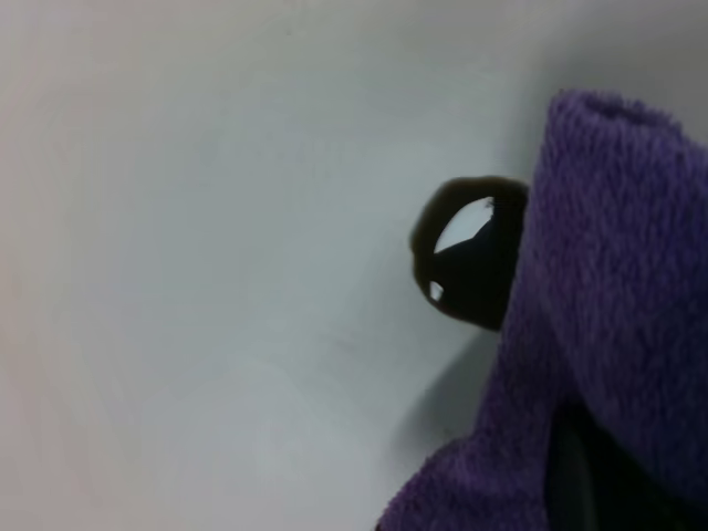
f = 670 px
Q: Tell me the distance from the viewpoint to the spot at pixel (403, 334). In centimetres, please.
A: Approximately 17.4 cm
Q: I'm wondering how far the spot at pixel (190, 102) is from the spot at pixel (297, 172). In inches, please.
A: Approximately 1.3 in
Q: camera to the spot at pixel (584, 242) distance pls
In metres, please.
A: Approximately 0.111 m
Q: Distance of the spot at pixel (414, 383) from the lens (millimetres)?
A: Approximately 176 mm
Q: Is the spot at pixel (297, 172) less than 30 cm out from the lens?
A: Yes
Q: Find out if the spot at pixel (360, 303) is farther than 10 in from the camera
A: No
